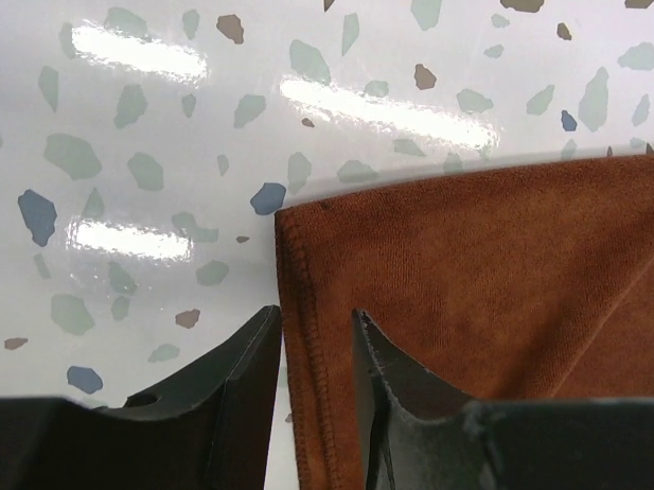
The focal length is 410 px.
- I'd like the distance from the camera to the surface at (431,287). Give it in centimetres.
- 18.9 centimetres
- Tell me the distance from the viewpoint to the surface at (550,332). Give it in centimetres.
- 20.4 centimetres
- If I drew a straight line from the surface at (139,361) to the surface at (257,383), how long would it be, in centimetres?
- 11.1 centimetres
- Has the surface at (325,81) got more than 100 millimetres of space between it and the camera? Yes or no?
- Yes
